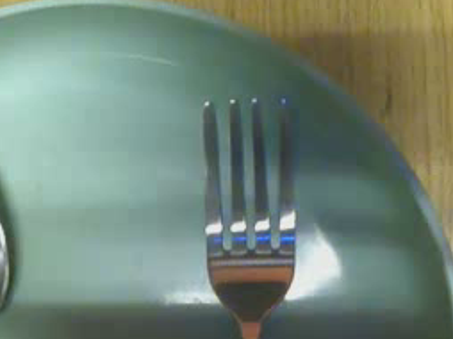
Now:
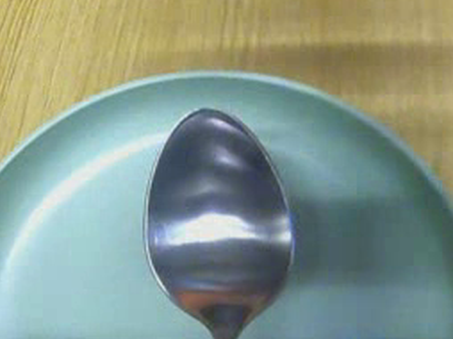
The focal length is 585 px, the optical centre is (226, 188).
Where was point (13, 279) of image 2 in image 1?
out of view
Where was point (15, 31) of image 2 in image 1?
out of view
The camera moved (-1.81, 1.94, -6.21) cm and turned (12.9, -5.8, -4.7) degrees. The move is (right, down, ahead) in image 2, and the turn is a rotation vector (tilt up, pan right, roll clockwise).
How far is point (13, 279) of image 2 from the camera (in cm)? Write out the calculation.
Match in image 1: out of view, so can't triangulate
Estimated depth ≈ 23.7 cm
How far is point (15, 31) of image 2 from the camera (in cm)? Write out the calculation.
Match in image 1: out of view, so can't triangulate
Estimated depth ≈ 30.5 cm
